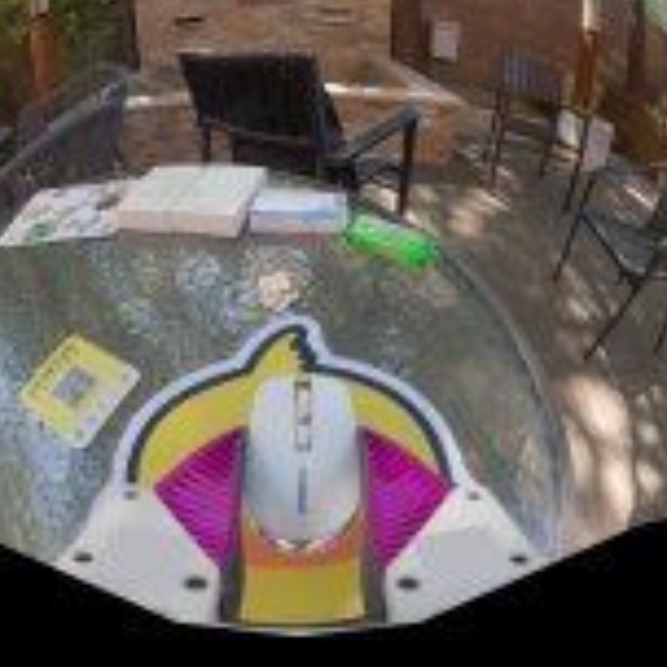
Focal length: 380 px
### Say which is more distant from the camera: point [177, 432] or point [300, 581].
I think point [177, 432].

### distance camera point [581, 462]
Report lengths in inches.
Roughly 38.3 inches.

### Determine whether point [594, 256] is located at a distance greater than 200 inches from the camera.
no

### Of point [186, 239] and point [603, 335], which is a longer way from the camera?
The farther one is point [603, 335].

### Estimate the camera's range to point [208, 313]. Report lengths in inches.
12.5 inches.

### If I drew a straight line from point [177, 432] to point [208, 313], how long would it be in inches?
Around 4.5 inches, point to point.

